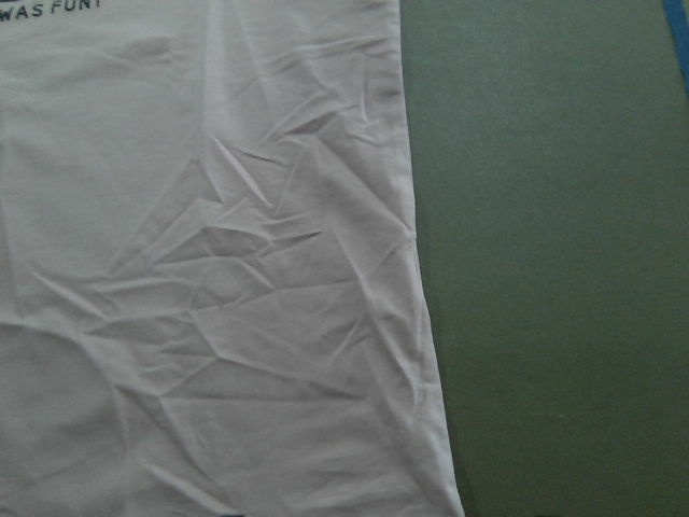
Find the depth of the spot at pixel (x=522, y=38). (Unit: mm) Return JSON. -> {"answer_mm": 269}
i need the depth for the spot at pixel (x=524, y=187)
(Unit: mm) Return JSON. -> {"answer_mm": 243}
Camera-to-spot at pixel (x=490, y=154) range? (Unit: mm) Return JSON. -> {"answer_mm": 251}
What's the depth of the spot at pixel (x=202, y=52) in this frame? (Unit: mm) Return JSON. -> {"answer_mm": 290}
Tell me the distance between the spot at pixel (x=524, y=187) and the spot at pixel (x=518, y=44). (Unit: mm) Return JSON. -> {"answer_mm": 85}
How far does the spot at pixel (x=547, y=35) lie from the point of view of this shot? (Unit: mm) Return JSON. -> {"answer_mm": 268}
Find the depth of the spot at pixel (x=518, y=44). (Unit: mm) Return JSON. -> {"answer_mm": 269}
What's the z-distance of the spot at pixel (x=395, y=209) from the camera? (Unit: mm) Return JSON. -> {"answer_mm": 245}
